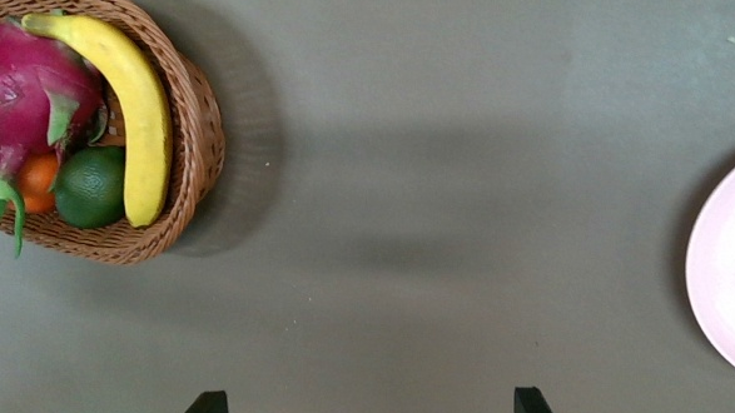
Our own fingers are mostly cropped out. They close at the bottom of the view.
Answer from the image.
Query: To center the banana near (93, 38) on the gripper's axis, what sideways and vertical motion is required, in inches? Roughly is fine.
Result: 9in left / 7in up
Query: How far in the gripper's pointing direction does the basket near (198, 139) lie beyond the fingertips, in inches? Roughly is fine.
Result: 9in
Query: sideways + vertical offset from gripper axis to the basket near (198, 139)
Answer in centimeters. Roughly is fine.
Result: 15cm left / 10cm up
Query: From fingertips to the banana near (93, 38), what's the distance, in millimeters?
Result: 390mm
